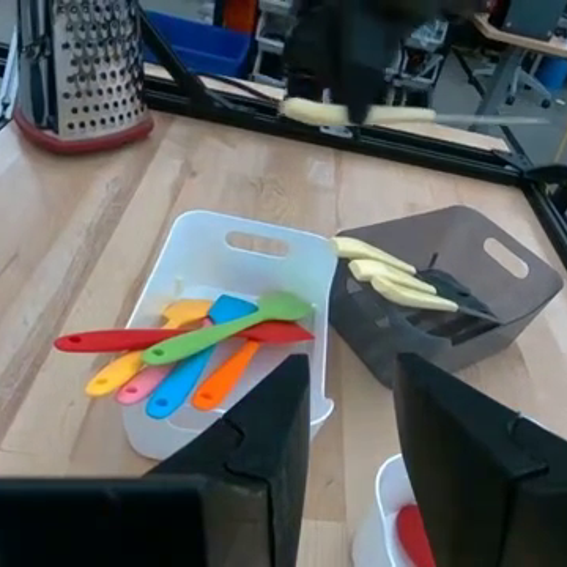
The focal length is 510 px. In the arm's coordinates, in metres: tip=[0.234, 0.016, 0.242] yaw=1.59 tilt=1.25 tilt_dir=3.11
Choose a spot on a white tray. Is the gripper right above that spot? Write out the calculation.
White tray: at (205, 268)
Going straight down, the gripper lands: below the image
Offset right in the image ≈ -0.063 m
Offset up in the image ≈ 0.289 m
Image right, in the arm's axes = (cos(yaw), sin(yaw)) = (cos(1.59), sin(1.59)) = (-0.019, 1.000)
Image up, in the arm's axes = (-sin(yaw), cos(yaw)) = (-1.000, -0.019)
Move = offset right * image right + offset up * image up = -0.063 * (-0.019, 1.000) + 0.289 * (-1.000, -0.019) = (-0.288, -0.068) m
Target = tip + move = (0.234, 0.016) + (-0.288, -0.068) = (-0.054, -0.052) m
Length of the move = sqrt((-0.288)^2 + (-0.068)^2) = 0.296 m
Lined up (within 0.02 m)? 0.296 >= 0.02, so no
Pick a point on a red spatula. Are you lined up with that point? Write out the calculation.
Red spatula: at (274, 331)
Going straight down, the gripper lands: below the image
Offset right in the image ≈ 0.002 m
Offset up in the image ≈ 0.209 m
Image right, in the arm's axes = (cos(yaw), sin(yaw)) = (cos(1.59), sin(1.59)) = (-0.019, 1.000)
Image up, in the arm's axes = (-sin(yaw), cos(yaw)) = (-1.000, -0.019)
Move = offset right * image right + offset up * image up = 0.002 * (-0.019, 1.000) + 0.209 * (-1.000, -0.019) = (-0.209, -0.002) m
Target = tip + move = (0.234, 0.016) + (-0.209, -0.002) = (0.025, 0.014) m
Length of the move = sqrt((-0.209)^2 + (-0.002)^2) = 0.209 m
Lined up (within 0.02 m)? 0.209 >= 0.02, so no
